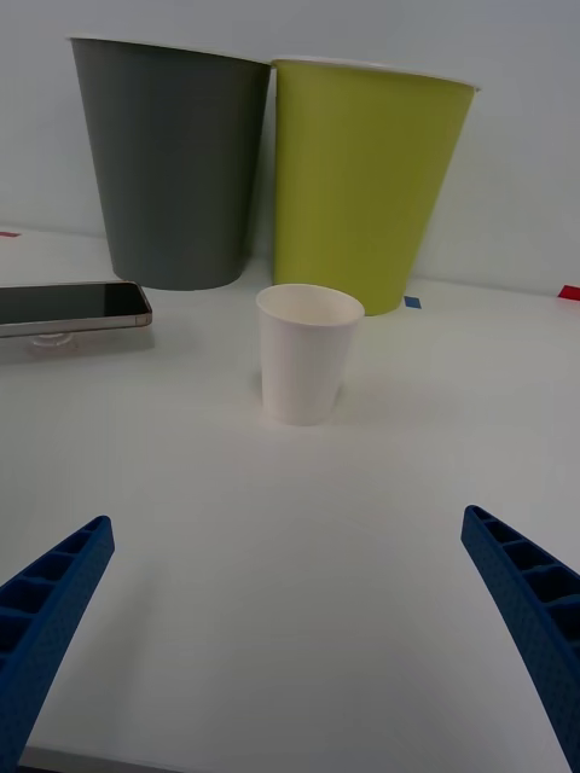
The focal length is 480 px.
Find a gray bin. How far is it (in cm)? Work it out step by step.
Pixel: (175, 168)
Edges: (93, 160), (254, 179)
Size in pixels = sqrt((254 - 93)^2 + (179 - 160)^2) = 162 px
True size: about 16.9 cm
Distance = focal length * true size / size in pixels = 480 * 16.9 / 162 = 50.1 cm
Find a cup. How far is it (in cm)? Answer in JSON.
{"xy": [307, 353], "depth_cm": 29.5}
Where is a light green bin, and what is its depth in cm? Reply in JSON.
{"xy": [363, 181], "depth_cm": 44.1}
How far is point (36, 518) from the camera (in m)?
0.244
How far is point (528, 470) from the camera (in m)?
0.321
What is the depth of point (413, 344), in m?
0.476
